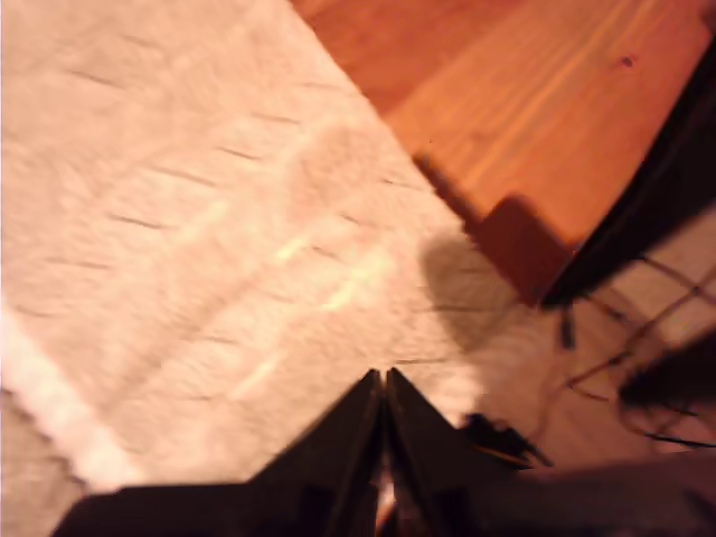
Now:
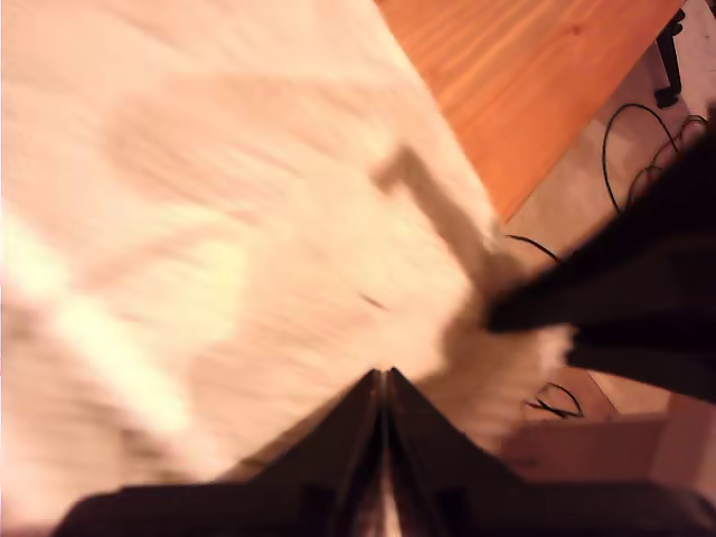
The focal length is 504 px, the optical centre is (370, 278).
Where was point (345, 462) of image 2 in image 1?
on the gripper
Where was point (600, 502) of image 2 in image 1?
on the gripper
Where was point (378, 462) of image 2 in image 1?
on the gripper
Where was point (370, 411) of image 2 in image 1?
on the gripper
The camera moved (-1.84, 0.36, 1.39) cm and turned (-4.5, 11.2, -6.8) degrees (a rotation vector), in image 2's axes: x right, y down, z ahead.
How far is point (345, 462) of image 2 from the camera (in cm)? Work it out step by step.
In image 1: it moves with the camera, so can't triangulate
Depth: about 8.6 cm
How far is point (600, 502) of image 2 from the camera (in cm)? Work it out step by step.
In image 1: it moves with the camera, so can't triangulate
Depth: about 5.5 cm
